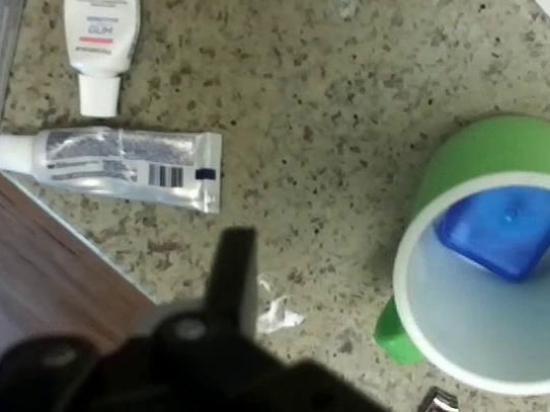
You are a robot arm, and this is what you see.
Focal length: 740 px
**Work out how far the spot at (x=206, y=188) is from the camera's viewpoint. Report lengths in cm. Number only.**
33.7

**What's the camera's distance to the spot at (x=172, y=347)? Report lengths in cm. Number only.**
11.2

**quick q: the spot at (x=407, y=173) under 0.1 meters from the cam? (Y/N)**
N

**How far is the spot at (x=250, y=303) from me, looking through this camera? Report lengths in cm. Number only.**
13.7

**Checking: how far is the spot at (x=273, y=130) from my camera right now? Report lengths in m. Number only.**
0.322

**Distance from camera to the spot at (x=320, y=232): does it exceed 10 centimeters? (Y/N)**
Y

